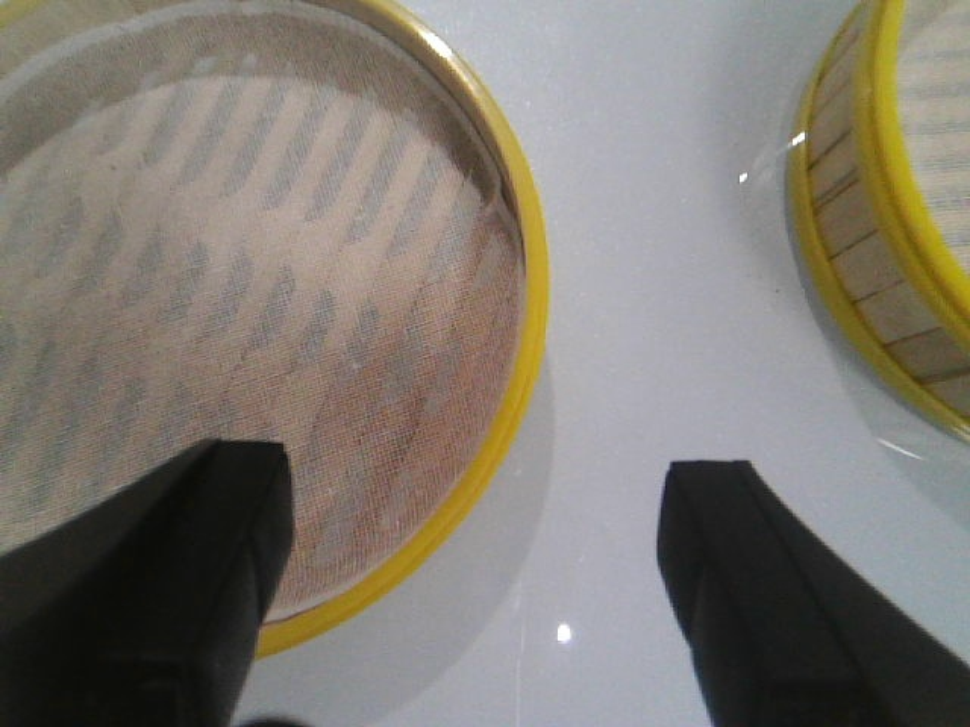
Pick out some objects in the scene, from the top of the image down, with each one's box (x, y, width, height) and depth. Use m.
1. round yellow-rimmed basket: [790, 0, 180, 439]; 0.232 m
2. round yellow-rimmed basket: [0, 0, 549, 656]; 0.246 m

